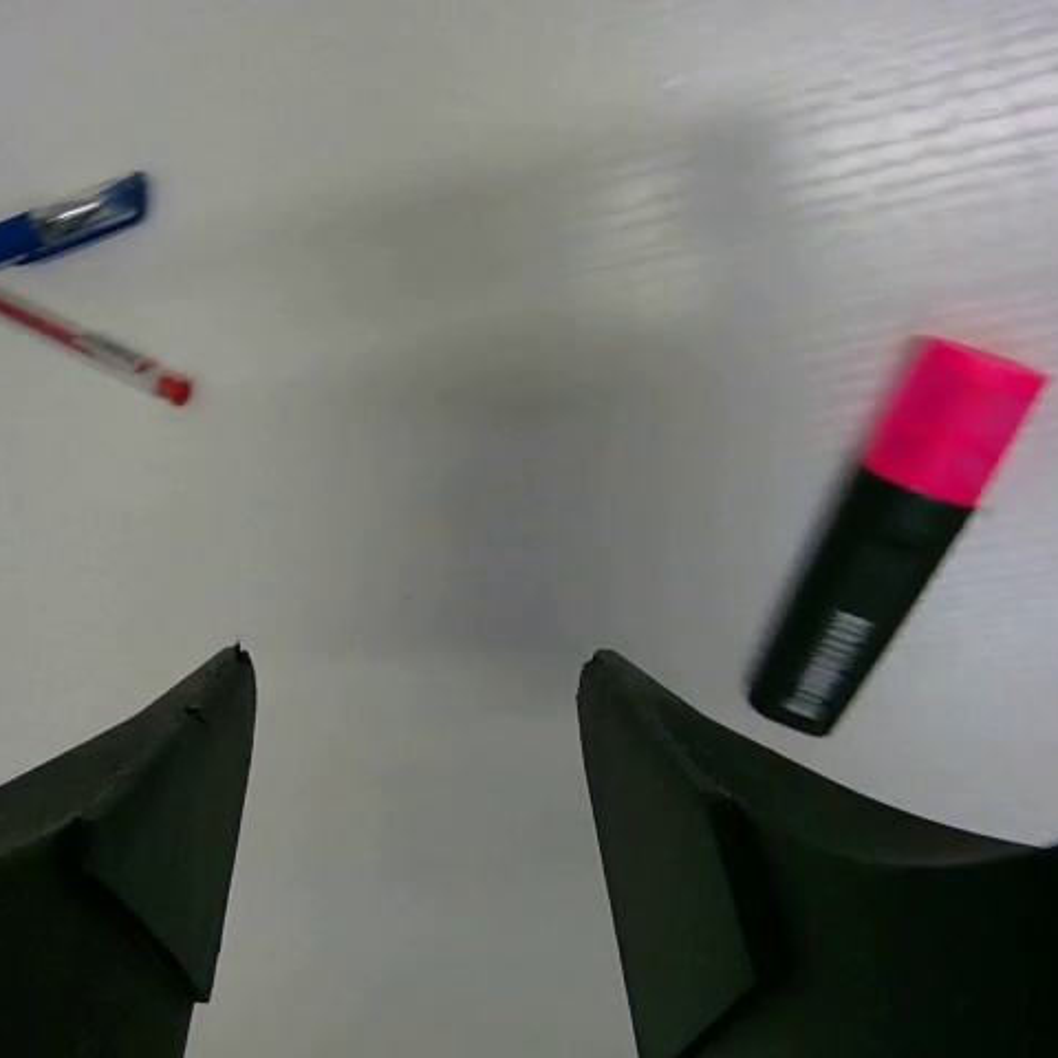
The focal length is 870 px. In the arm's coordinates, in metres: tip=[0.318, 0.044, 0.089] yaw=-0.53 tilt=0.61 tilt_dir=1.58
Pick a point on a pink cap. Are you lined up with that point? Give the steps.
Pink cap: at (953, 419)
Where the gripper would land if lowered straight down: (543, 499)
Error right in the image ~ 0.094 m
Error up in the image ~ 0.032 m
Image right, in the arm's axes = (cos(yaw), sin(yaw)) = (cos(-0.53), sin(-0.53)) = (0.863, -0.506)
Image up, in the arm's axes = (-sin(yaw), cos(yaw)) = (0.506, 0.863)
Move = error right * image right + error up * image up = 0.094 * (0.863, -0.506) + 0.032 * (0.506, 0.863) = (0.097, -0.020) m
Goal = tip + move = (0.318, 0.044) + (0.097, -0.020) = (0.415, 0.024) m
Distance to move = sqrt(0.097**2 + (-0.020)**2) = 0.099 m
Lined up (within 0.02 m)? 0.099 >= 0.02, so no
